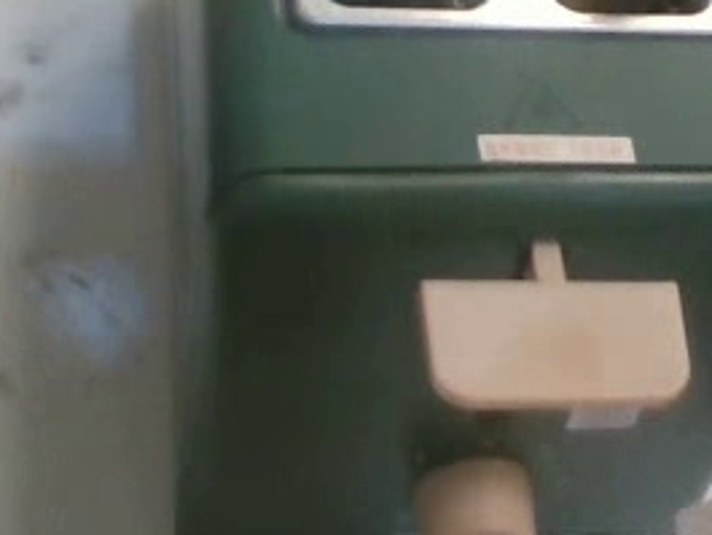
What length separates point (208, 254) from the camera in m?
0.306

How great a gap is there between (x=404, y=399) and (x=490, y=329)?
0.189ft

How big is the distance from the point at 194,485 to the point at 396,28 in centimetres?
12.0

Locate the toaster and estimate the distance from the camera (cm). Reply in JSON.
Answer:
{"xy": [468, 237], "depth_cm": 30.1}

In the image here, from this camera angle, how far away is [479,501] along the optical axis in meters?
0.362

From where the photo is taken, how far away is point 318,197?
29.3cm

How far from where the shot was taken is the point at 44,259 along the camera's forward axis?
0.464 meters

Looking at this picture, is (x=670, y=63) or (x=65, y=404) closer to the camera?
(x=670, y=63)

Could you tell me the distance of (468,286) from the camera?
299 mm

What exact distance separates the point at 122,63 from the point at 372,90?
0.713 feet

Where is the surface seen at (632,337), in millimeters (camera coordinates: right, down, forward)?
(51, 13, 295)

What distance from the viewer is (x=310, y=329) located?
1.053 feet

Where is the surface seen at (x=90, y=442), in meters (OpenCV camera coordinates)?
(-0.068, 0.045, 0.432)

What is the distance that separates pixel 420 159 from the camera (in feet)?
0.975

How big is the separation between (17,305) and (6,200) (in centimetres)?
3.6

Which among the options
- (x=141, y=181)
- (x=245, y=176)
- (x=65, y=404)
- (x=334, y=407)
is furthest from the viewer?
(x=141, y=181)

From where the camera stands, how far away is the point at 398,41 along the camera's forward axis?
315 mm

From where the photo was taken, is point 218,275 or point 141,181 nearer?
point 218,275
